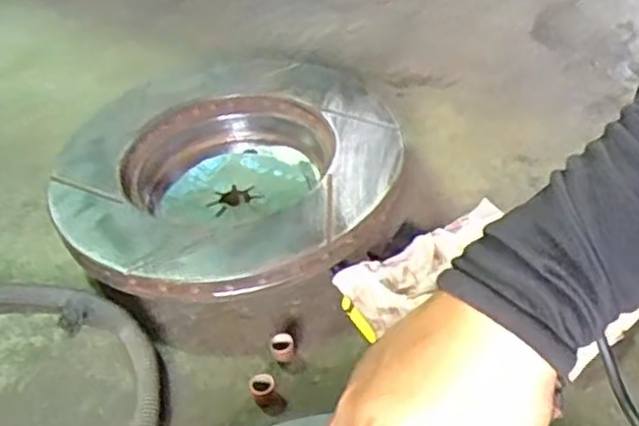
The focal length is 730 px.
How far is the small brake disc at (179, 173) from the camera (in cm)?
55.4
